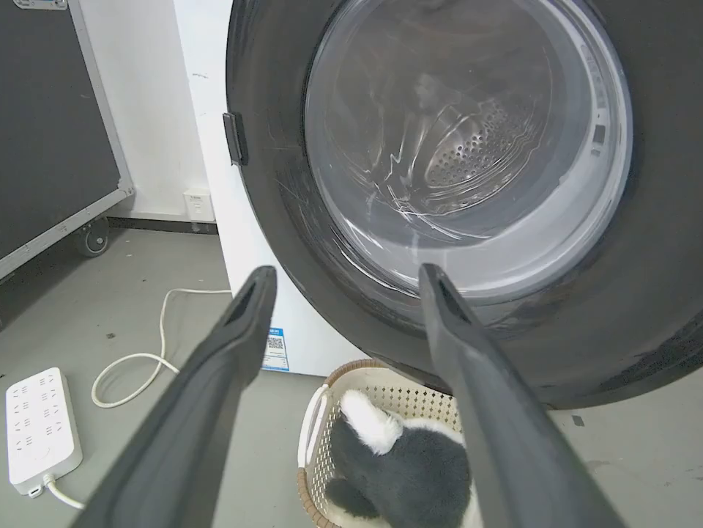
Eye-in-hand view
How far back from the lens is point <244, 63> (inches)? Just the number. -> 14.8
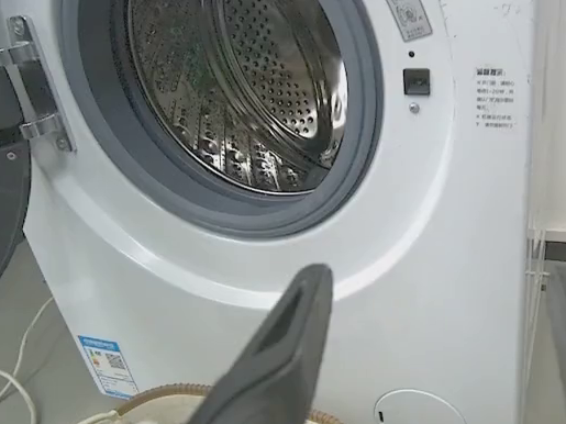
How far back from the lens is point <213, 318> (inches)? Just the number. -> 26.6
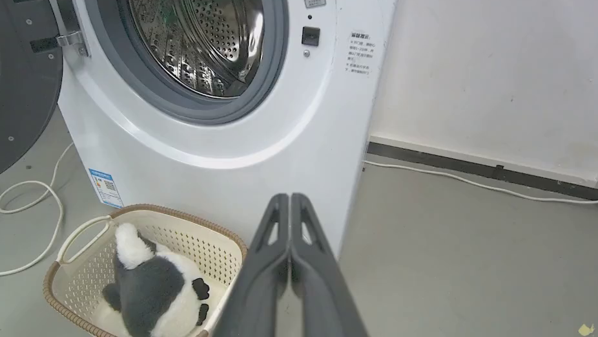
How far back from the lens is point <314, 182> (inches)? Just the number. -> 20.8
